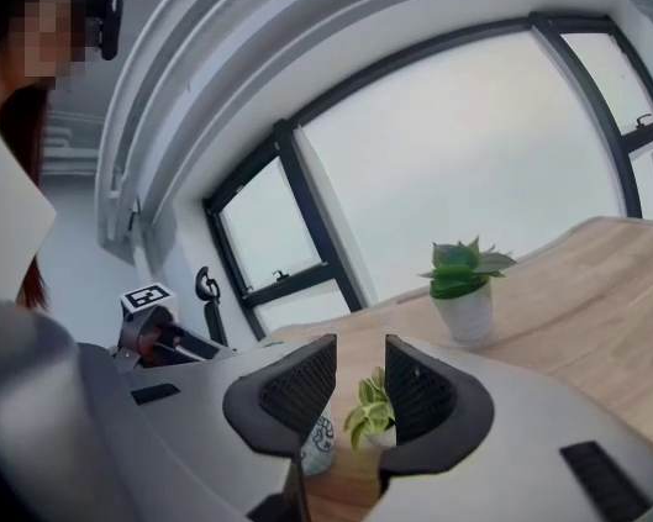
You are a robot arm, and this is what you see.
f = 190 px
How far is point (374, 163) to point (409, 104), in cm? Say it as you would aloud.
thirty-five centimetres
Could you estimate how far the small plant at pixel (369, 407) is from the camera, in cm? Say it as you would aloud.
sixteen centimetres
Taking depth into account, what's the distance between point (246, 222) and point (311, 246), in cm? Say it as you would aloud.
fifty-six centimetres
